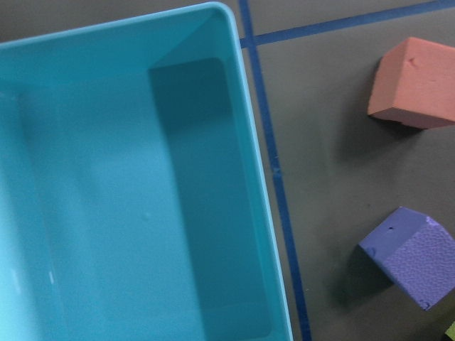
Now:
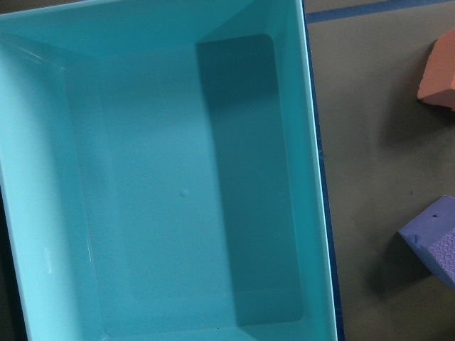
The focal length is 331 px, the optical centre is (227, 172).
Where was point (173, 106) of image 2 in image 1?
[130, 131]
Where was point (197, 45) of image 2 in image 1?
[149, 70]
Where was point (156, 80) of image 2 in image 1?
[111, 107]
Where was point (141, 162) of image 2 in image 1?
[102, 188]
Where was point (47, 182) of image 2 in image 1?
[3, 216]
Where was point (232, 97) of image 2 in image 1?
[189, 120]
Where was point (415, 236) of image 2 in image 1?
[373, 249]
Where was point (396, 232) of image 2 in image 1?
[356, 245]
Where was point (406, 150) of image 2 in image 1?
[361, 164]
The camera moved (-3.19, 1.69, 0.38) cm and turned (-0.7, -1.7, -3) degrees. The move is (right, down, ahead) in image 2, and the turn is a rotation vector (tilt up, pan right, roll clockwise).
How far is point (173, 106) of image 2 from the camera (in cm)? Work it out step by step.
Same point in image 1: (130, 131)
Lens distortion: small
With the camera's turn undone = (130, 131) rotated by (0.7, 1.7, 3) degrees = (143, 123)
Shift in x = 143 - 173 = -30 px
Pixels from centre = 143 - 227 = -84 px
Depth = (focal length * move right - pixels from centre * move ahead) / shift = (331 * (-3.19) - (-84) * 0.38) / (-30) = (-1055.89 - (-31.92)) / (-30) = -1023.97 / (-30) = 34.1 cm
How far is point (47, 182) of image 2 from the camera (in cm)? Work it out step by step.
Same point in image 1: (3, 216)
Lens distortion: small
With the camera's turn undone = (3, 216) rotated by (0.7, 1.7, 3) degrees = (15, 200)
Shift in x = 15 - 47 = -32 px
Pixels from centre = 15 - 227 = -212 px
Depth = (focal length * move right - pixels from centre * move ahead) / shift = (331 * (-3.19) - (-212) * 0.38) / (-32) = (-1055.89 - (-80.56)) / (-32) = -975.33 / (-32) = 30.5 cm
